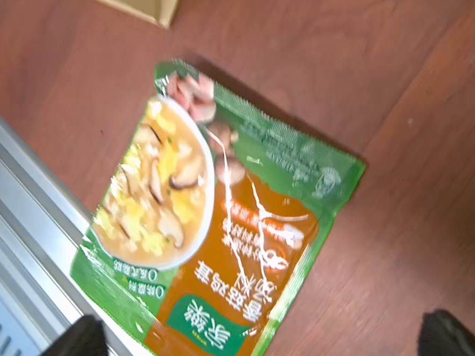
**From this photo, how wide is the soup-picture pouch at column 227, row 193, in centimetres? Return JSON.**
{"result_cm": 12}

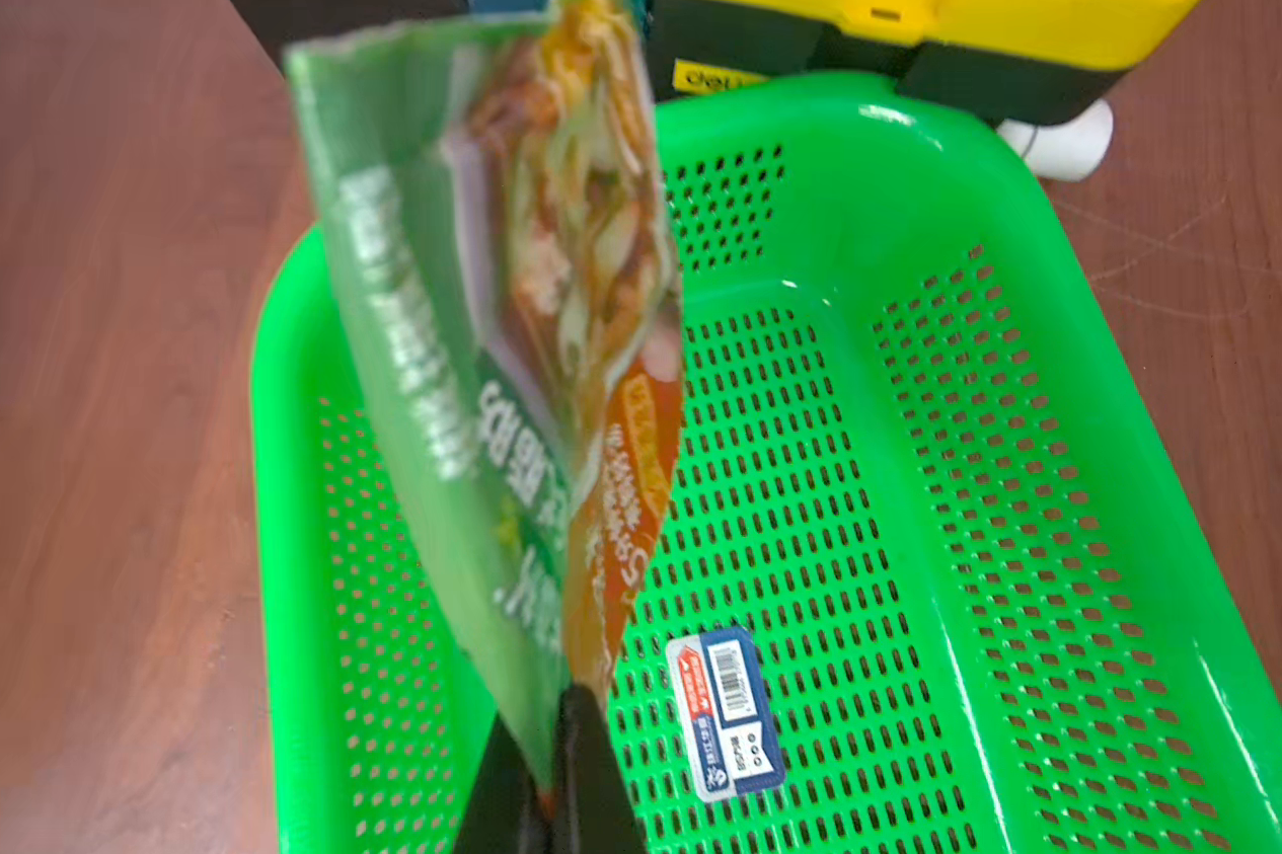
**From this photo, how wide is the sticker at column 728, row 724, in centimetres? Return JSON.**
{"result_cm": 4}

